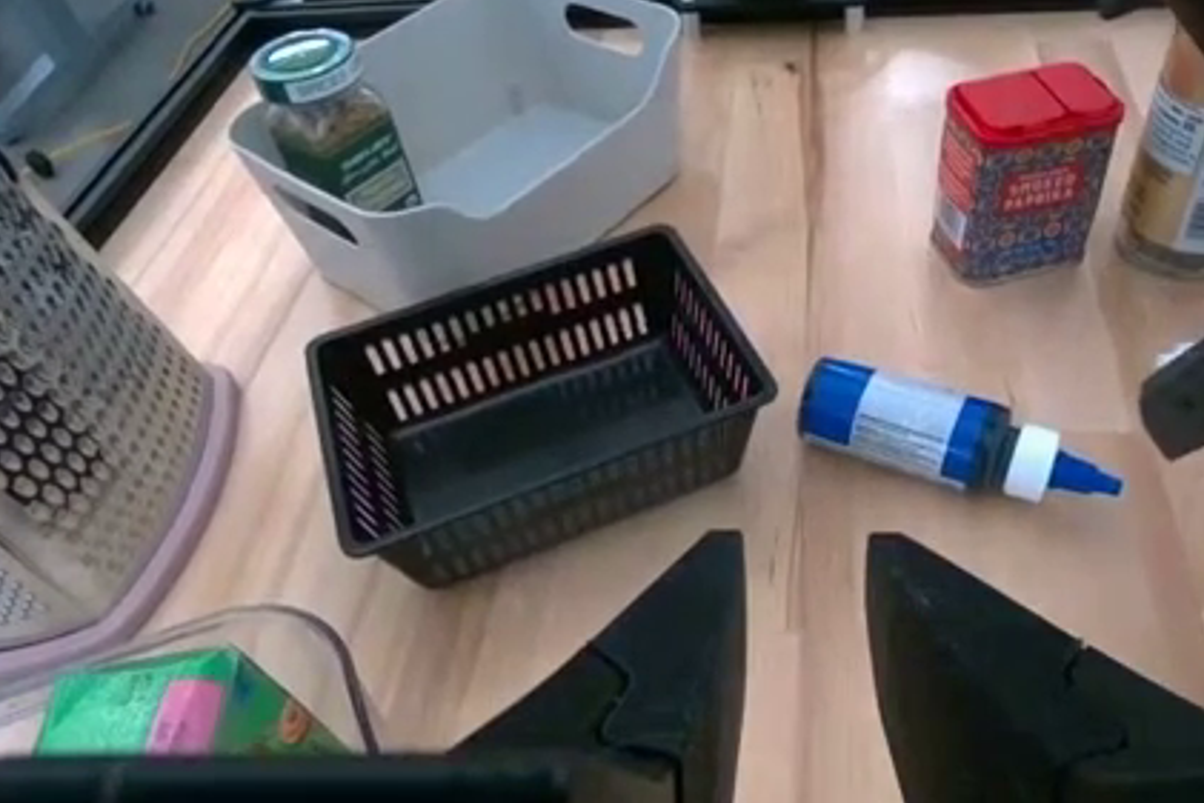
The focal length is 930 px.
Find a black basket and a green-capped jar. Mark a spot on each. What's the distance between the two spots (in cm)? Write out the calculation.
Black basket: at (530, 427), depth: about 39.5 cm
Green-capped jar: at (330, 118), depth: about 41.2 cm
Gap across the image: about 16.7 cm
Depth gap = 41.2 - 39.5 = 1.7 cm
Straight-line distance = sqrt(gap across the image^2 + depth gap^2) = sqrt(16.7^2 + 1.7^2) = 16.8 cm
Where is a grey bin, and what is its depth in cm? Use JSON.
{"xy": [576, 70], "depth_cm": 52.3}
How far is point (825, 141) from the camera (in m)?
0.521
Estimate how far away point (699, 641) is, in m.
0.077
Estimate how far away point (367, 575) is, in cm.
35.4
